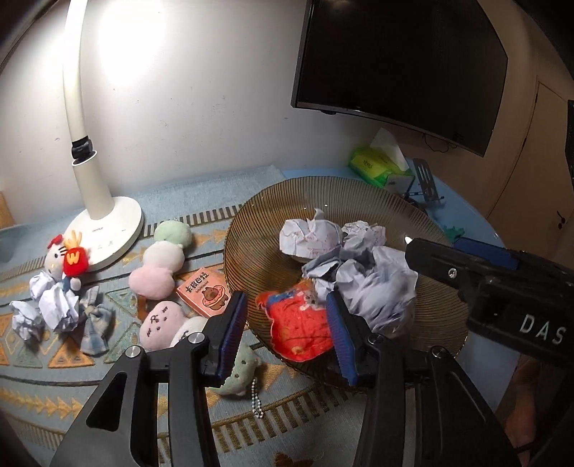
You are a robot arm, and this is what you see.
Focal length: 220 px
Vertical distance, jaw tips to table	8.8cm
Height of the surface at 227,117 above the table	11.3cm
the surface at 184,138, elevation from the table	8.6cm
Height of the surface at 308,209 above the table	3.9cm
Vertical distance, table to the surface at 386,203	6.2cm
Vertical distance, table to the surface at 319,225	5.9cm
